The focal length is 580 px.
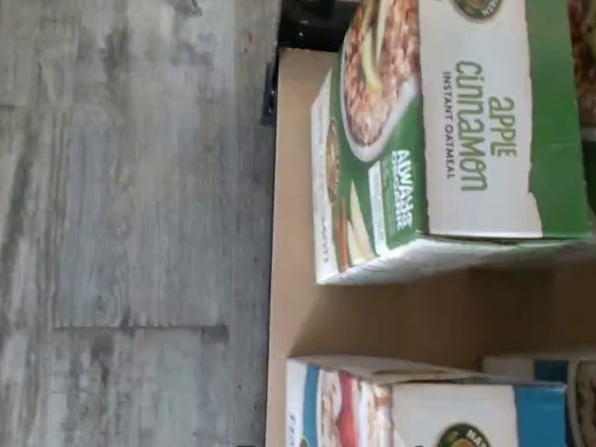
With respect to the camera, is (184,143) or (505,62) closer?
(505,62)

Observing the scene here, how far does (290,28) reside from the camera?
1.326 feet

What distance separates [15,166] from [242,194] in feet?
0.593

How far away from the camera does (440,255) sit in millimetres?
231

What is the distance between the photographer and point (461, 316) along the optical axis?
1.307 feet

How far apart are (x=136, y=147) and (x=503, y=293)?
0.309 m

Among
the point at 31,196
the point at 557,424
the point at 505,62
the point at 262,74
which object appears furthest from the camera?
the point at 262,74

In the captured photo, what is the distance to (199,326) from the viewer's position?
18.02 inches

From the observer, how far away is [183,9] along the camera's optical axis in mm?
513

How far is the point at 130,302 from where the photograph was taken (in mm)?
455

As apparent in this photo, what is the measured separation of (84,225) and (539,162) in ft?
1.190

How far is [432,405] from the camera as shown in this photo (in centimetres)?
18.6

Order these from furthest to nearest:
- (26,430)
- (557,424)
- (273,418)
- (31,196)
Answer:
(31,196), (26,430), (273,418), (557,424)

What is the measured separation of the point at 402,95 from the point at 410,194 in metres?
0.038

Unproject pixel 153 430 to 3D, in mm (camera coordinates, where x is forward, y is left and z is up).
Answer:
(438, 109, -156)

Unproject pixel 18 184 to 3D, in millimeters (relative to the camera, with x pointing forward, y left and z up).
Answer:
(466, 222, 31)

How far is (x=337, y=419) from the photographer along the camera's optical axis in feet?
0.797

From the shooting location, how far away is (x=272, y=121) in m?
0.488

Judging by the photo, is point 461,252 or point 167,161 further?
point 167,161

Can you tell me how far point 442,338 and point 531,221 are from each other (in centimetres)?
20.7

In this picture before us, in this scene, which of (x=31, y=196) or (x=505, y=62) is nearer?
(x=505, y=62)

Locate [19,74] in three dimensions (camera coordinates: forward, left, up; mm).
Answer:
(486, 229, 123)

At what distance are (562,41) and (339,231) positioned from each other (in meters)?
0.138
